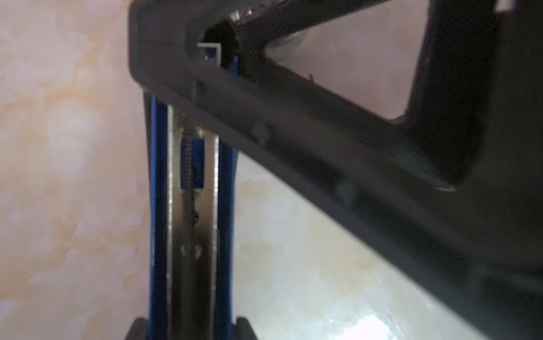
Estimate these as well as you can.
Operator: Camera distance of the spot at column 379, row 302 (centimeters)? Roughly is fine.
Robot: Approximately 15 centimeters.
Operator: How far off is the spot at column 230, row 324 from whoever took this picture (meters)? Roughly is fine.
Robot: It's about 0.09 meters away.
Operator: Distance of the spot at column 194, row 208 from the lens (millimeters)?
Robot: It's 80 millimeters away.
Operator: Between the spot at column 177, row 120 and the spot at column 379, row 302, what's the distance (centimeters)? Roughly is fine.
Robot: Roughly 11 centimeters in a straight line.
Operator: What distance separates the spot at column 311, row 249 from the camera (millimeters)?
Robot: Its depth is about 138 millimeters.
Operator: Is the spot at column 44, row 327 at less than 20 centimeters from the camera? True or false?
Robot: true
